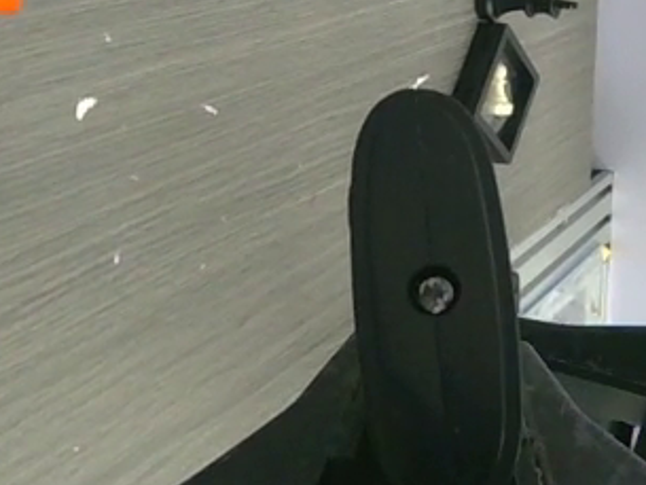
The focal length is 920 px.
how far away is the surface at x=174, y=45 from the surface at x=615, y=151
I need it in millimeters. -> Approx. 527 millimeters.
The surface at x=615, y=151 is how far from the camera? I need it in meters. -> Approx. 0.800 meters.
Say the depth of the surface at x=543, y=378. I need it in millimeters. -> Approx. 114 millimeters.
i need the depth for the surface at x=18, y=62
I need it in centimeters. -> Approx. 33.1 centimeters.
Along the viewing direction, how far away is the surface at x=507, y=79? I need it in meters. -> Approx. 0.592 meters.
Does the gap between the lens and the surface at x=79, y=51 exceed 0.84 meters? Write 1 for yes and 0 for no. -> 0
